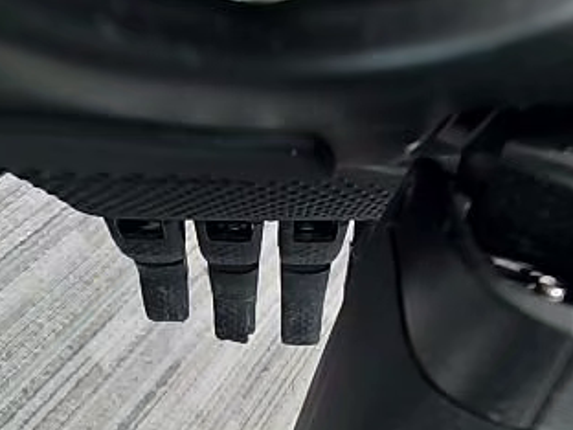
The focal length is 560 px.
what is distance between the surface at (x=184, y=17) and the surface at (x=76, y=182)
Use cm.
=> Just about 3.8 cm.
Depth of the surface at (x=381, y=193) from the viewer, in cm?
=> It's about 8.1 cm away.
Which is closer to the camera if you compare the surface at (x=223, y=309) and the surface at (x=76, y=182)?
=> Pretty sure it's the surface at (x=76, y=182).
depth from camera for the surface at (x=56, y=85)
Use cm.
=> It's about 5.4 cm away.
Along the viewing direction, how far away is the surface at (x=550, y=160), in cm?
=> 5.5 cm from the camera.
